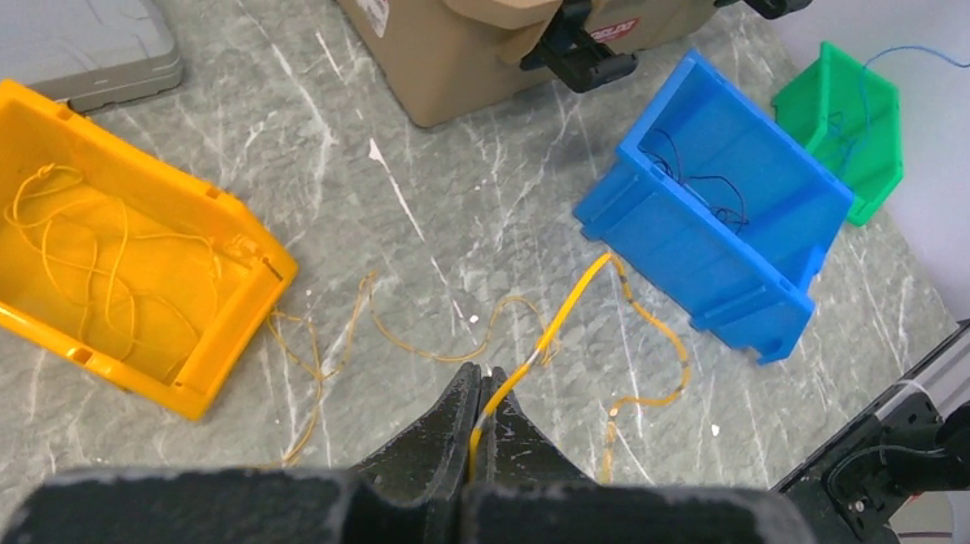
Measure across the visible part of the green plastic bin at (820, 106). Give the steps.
Real size ≈ 16.6 cm
Edge pixels: (809, 67), (896, 187)
Size in the image = √((896 − 809)² + (187 − 67)²) = 148 px
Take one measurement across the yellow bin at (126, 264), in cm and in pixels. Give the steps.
Real size ≈ 12.0 cm
Edge pixels: (45, 347), (148, 156)
Size in the image = √((148 − 45)² + (347 − 156)²) = 217 px
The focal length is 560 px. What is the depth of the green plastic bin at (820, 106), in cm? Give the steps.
Distance = focal length × real size / size in the image = 560 × 16.6 / 148 = 62.8 cm
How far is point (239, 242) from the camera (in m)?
0.36
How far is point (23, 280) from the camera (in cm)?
34.6
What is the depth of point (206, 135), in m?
0.42
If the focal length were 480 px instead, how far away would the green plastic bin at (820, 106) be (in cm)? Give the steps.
Distance = focal length × real size / size in the image = 480 × 16.6 / 148 = 53.8 cm
